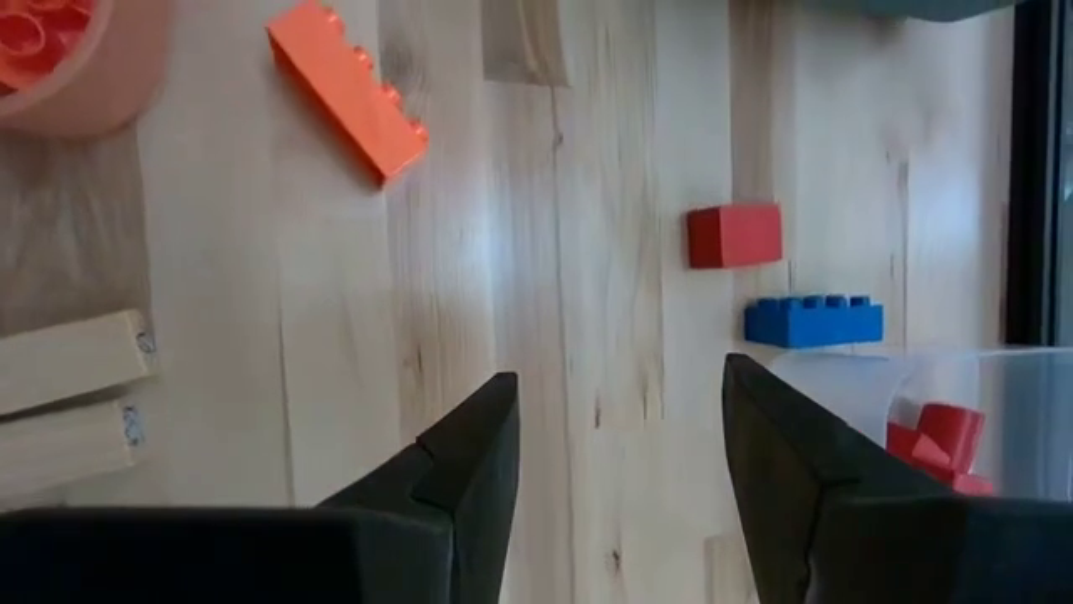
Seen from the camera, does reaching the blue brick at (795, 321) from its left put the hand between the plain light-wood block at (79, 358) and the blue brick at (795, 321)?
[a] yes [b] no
[a] yes
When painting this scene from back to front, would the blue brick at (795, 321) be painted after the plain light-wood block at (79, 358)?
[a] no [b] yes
[a] no
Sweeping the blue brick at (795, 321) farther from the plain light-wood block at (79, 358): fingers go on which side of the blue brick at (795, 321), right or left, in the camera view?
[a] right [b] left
[b] left
